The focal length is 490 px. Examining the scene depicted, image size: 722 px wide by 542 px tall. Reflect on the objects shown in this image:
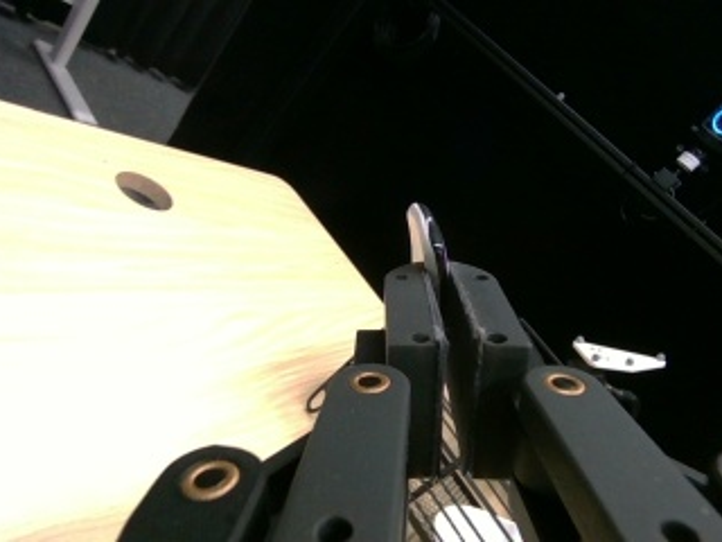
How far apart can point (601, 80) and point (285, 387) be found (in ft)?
3.817

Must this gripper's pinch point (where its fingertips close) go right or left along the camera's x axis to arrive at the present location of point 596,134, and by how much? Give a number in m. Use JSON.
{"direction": "right", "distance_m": 0.543}

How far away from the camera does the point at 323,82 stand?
1.599 metres

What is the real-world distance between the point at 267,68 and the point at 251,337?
1340mm

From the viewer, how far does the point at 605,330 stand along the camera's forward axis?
1178mm

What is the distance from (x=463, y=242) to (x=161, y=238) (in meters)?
1.093

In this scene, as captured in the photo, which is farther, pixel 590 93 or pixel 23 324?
pixel 590 93

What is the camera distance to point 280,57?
152.0 cm

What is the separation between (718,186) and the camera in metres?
1.023

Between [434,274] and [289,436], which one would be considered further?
[289,436]

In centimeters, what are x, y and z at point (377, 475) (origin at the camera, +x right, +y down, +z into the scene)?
(0.2, 2.2, 5.3)

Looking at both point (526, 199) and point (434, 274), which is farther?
point (526, 199)

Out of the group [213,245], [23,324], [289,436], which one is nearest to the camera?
[23,324]

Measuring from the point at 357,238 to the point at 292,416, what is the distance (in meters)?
1.276

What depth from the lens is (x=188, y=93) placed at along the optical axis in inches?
100.20

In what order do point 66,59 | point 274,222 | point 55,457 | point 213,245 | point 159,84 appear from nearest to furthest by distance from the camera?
point 55,457, point 213,245, point 274,222, point 66,59, point 159,84

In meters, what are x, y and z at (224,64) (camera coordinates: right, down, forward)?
(-0.398, -0.607, 1.465)

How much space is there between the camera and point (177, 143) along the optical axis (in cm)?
158.2

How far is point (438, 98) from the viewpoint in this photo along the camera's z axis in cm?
143.9

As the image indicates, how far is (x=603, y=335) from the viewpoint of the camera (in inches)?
46.48

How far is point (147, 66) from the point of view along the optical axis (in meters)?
2.350

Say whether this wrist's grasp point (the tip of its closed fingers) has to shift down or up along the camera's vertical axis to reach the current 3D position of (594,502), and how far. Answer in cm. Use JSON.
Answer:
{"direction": "down", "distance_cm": 1.7}

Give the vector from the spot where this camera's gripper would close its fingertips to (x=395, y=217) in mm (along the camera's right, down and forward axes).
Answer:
(95, -173, 1416)

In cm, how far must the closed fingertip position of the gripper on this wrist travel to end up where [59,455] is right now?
21.6

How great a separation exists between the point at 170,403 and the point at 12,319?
0.306ft

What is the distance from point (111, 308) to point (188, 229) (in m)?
0.134

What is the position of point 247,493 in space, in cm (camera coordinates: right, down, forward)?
(-1.2, 2.4, 5.3)
